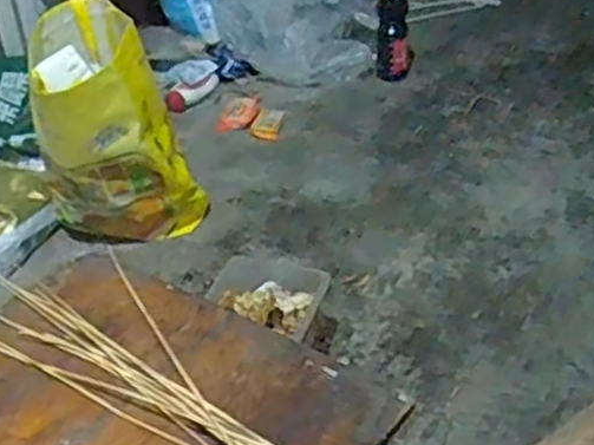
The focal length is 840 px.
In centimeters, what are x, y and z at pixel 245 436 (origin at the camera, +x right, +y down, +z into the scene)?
(-4.9, 19.9, 78.2)

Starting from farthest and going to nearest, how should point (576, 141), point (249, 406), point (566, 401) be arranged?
point (576, 141)
point (566, 401)
point (249, 406)

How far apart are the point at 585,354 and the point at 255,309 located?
52.5 centimetres

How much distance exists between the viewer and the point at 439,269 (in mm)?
1517

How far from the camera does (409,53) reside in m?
2.354

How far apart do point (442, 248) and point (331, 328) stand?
34.2cm

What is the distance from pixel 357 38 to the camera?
7.880ft

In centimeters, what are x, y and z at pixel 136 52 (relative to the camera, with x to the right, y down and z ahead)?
(-26.3, -27.8, 136.7)

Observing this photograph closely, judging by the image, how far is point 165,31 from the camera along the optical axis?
7.594 ft

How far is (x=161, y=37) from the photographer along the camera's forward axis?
7.621ft

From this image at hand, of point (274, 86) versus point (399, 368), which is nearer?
point (399, 368)

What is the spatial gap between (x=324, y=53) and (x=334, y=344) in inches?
47.34

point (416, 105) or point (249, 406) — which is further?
point (416, 105)

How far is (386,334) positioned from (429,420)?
20.5 cm

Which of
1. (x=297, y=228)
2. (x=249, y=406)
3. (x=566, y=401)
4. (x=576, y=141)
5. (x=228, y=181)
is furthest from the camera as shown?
(x=576, y=141)

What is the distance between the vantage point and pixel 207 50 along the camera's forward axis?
2293 millimetres

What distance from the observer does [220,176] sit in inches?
71.61

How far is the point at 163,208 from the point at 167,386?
0.749 meters

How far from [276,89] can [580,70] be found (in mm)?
1052

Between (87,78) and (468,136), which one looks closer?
(87,78)

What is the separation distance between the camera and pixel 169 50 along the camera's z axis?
2348mm

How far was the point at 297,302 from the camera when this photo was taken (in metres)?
1.293

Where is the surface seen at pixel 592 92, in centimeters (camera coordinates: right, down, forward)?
(82.2, -36.2, 236.2)
